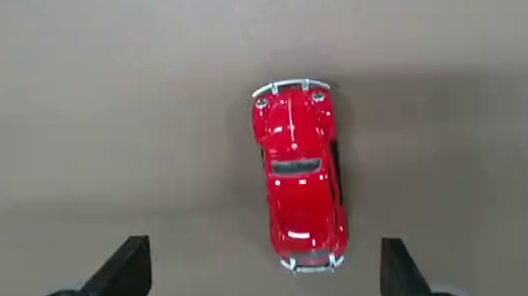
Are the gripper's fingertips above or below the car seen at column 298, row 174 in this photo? below
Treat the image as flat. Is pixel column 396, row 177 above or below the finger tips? above
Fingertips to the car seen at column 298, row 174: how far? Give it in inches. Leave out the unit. 2.0
